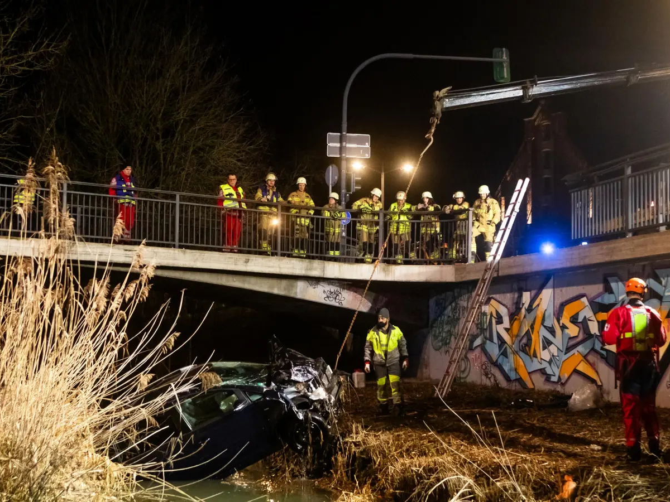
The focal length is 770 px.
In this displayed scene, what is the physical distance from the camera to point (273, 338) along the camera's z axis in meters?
9.34

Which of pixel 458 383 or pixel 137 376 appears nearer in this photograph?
pixel 137 376

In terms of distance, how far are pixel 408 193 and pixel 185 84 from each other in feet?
74.2

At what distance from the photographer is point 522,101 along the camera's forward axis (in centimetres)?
1592

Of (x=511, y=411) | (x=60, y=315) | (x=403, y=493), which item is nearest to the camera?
(x=60, y=315)

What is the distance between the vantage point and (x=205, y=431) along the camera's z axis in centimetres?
820

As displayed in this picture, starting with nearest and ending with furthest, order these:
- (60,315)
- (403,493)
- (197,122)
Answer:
(60,315) → (403,493) → (197,122)

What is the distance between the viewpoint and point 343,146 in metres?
17.3

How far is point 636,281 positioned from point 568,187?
6.61 metres

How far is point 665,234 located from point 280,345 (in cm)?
567

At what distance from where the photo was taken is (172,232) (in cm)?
1627

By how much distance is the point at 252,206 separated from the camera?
18611mm

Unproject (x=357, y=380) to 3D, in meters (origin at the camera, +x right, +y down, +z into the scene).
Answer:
(0.49, 2.80, 16.71)

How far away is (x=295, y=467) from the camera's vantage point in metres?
9.26

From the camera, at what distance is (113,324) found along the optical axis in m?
6.43

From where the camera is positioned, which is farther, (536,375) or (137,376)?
(536,375)

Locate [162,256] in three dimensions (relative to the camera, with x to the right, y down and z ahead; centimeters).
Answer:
(-338, 10, 1509)

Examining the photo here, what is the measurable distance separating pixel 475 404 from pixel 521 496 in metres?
6.70

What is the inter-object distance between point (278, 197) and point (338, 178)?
1.66 meters

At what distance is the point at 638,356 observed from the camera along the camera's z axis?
7863 mm

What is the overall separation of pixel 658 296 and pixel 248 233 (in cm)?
833

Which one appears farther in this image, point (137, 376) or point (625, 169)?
point (625, 169)

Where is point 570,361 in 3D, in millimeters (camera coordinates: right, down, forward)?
(3958, 1860, 12959)
